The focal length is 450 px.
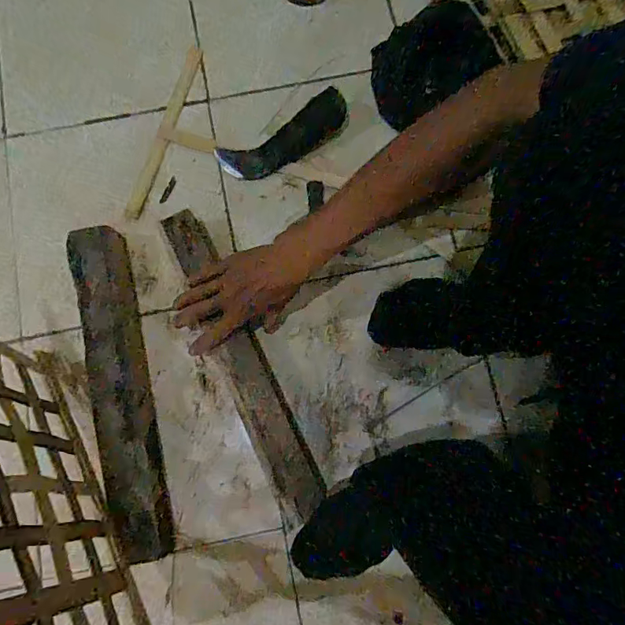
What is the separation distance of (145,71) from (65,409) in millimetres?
479

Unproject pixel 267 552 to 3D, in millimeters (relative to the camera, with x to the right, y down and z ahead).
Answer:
(-56, 296, 560)

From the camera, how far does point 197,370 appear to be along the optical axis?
1.932 feet

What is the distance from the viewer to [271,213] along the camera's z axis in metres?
0.64

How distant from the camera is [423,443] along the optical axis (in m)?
0.57

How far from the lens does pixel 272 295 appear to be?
594mm

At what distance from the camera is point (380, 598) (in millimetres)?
550

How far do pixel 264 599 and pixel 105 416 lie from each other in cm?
29.1

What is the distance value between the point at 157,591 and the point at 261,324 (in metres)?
0.33

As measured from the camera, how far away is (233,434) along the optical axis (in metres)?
0.58

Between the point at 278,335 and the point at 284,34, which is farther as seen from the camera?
the point at 284,34

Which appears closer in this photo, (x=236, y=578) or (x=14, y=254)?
(x=236, y=578)

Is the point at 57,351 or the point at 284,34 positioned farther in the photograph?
the point at 284,34

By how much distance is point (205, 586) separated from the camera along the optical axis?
0.54 m

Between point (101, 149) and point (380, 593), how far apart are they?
2.322ft

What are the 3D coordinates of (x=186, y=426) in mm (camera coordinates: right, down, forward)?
(-160, 144, 575)

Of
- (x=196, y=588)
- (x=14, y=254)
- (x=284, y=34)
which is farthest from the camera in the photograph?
(x=284, y=34)

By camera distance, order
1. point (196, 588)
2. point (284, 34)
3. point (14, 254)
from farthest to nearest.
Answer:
point (284, 34), point (14, 254), point (196, 588)

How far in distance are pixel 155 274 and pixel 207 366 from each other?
14.5cm

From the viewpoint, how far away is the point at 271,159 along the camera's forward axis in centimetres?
63.6

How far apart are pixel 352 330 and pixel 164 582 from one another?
37.6cm

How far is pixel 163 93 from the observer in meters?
0.66

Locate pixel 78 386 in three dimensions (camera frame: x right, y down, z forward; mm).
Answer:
(-297, 93, 577)
